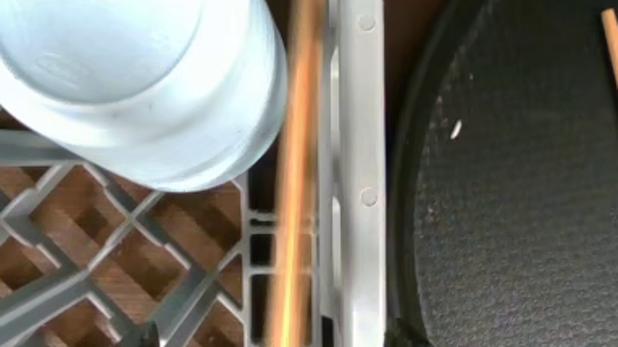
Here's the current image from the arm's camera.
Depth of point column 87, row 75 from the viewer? 95 mm
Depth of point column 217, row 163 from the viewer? 144 mm
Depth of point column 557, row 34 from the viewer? 214 mm
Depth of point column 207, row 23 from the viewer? 96 mm
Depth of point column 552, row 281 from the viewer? 218 mm
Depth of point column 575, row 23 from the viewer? 214 mm
